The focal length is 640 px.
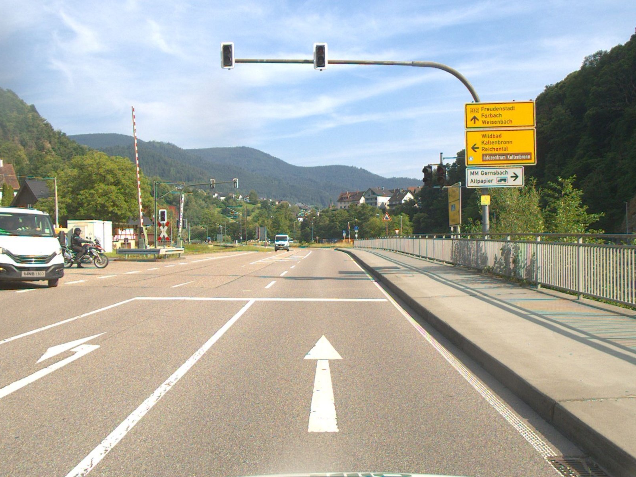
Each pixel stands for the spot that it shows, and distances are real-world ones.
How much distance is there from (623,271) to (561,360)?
4.36 metres

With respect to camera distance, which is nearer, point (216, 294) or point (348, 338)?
point (348, 338)

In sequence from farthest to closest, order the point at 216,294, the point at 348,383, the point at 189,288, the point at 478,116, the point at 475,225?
1. the point at 475,225
2. the point at 478,116
3. the point at 189,288
4. the point at 216,294
5. the point at 348,383

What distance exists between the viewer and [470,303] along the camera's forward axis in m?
12.3

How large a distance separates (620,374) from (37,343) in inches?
300

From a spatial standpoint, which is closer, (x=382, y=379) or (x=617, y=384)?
(x=617, y=384)

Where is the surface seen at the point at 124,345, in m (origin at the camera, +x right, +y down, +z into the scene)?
(-2.73, 1.44, 9.11)

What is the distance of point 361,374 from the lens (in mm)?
7195

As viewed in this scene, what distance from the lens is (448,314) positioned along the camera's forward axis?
1110cm

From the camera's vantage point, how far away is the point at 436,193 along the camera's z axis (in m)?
20.7

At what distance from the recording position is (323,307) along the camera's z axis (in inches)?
546

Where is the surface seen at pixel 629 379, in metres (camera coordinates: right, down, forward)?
(2.92, 1.26, 5.99)

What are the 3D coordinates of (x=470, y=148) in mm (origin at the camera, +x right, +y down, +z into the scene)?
(4817, -2705, 20230)

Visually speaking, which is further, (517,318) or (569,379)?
(517,318)

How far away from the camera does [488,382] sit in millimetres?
6752

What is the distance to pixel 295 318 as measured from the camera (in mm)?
11992

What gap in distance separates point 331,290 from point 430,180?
202 inches

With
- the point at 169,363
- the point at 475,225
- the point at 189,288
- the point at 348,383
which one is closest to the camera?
the point at 348,383

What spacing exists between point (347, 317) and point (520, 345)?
469 cm

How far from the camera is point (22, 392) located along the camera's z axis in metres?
6.36

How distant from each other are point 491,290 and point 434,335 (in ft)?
16.8

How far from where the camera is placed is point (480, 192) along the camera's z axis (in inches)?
861

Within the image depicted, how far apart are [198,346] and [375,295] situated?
317 inches
